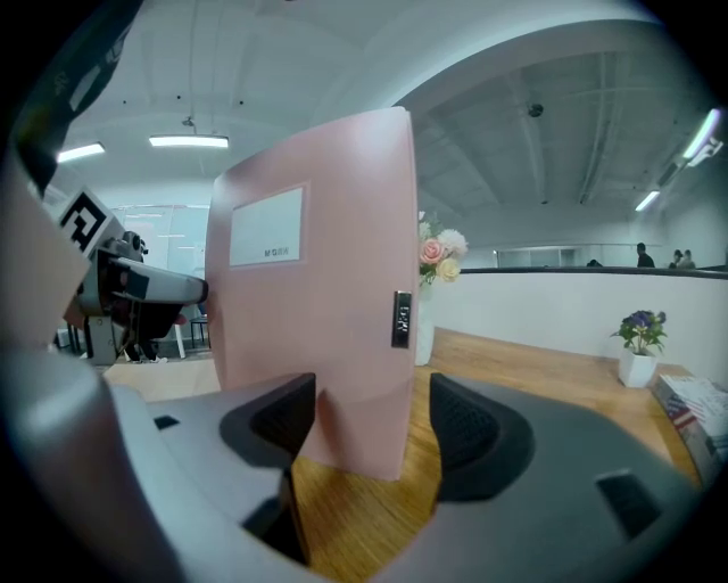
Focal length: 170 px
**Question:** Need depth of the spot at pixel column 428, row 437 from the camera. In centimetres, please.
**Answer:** 16.2

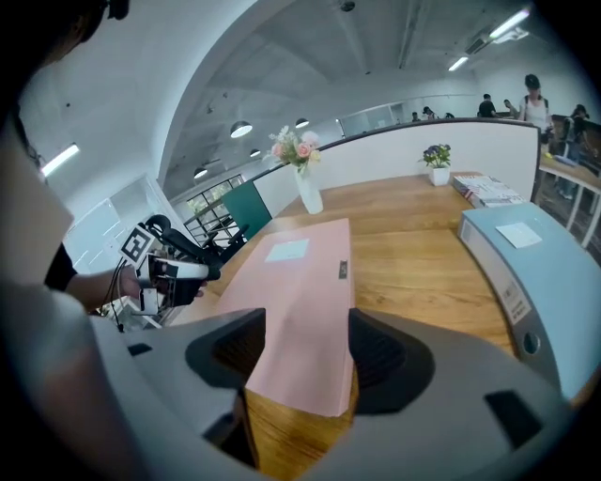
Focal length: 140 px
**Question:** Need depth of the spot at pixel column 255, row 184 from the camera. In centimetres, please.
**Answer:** 100.9

